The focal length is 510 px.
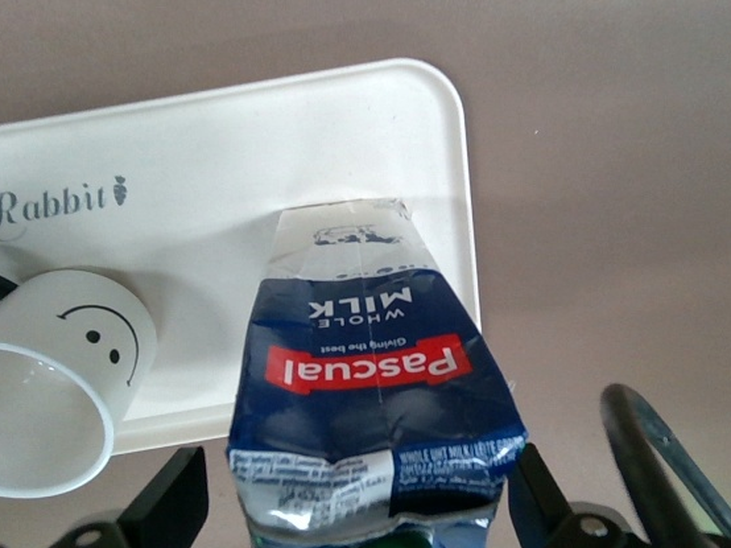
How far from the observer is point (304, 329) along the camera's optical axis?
16.1cm

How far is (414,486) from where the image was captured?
11.7cm

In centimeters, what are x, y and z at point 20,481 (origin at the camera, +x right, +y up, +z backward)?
(-17.4, -10.5, -26.6)

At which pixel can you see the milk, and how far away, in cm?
(375, 383), 13.7 cm

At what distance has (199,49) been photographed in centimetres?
26.2

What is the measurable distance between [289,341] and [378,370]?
0.03 metres

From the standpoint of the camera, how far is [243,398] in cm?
13.2

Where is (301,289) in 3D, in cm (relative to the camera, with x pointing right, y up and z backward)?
(-2.3, -0.6, -18.5)

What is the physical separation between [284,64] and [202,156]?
66 millimetres

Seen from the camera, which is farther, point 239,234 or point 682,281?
point 682,281

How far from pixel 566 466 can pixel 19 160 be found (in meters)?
0.43

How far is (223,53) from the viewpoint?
26.3 centimetres

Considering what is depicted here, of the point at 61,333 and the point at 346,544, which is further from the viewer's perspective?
the point at 61,333

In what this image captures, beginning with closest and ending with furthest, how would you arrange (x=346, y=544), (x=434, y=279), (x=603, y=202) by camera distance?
(x=346, y=544) → (x=434, y=279) → (x=603, y=202)

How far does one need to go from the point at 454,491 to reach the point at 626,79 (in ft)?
0.84

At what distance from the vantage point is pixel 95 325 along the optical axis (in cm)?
26.5

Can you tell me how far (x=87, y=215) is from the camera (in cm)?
29.1

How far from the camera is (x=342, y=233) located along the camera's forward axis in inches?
9.43
